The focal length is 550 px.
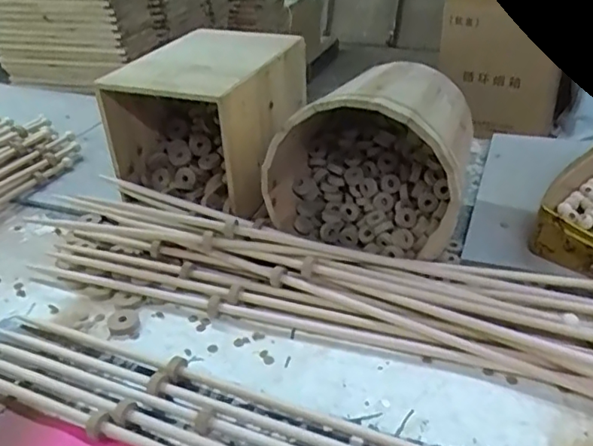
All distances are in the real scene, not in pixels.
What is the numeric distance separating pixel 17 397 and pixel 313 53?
2307 millimetres

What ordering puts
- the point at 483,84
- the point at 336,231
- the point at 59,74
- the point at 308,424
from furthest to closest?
the point at 483,84, the point at 59,74, the point at 336,231, the point at 308,424

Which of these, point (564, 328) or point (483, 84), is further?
point (483, 84)

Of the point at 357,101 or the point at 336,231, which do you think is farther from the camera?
the point at 336,231

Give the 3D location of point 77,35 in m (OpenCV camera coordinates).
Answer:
(-0.523, -0.447, 1.321)

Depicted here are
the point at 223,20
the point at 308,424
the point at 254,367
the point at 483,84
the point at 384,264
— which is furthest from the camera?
the point at 483,84

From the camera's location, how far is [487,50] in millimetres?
2019

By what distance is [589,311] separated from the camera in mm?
573

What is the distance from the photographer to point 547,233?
2.151 feet

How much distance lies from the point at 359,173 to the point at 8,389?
46.5 cm

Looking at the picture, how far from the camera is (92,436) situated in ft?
1.662

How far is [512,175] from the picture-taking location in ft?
2.777

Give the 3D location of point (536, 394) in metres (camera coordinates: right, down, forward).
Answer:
(0.230, 0.164, 0.529)

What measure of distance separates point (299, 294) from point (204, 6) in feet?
3.675

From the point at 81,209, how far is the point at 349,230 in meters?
0.403

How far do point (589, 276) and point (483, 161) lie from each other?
31.6 centimetres

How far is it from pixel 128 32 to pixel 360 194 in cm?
85.3

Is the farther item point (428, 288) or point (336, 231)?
point (336, 231)

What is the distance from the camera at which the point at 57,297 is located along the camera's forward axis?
700mm

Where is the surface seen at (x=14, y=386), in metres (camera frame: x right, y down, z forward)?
(-0.291, 0.169, 0.570)

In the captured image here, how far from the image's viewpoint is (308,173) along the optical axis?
2.420 ft

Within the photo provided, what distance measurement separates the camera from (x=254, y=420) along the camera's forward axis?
20.53 inches

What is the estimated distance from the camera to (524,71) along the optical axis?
2.025 meters
